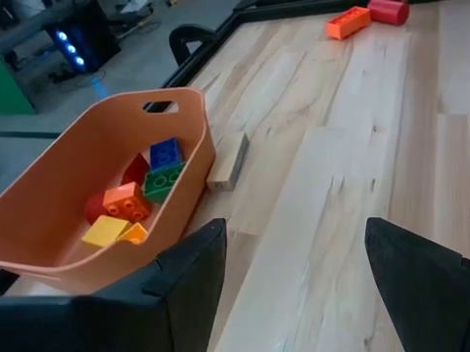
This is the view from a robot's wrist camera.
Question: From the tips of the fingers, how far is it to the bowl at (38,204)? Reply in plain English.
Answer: Distance from the claw tips to the bowl at (38,204) is estimated at 28.3 centimeters.

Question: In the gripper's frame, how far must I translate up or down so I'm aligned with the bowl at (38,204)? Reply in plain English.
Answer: The gripper's vertical error to the bowl at (38,204), expressed in its own frame, is 6.6 centimeters down.

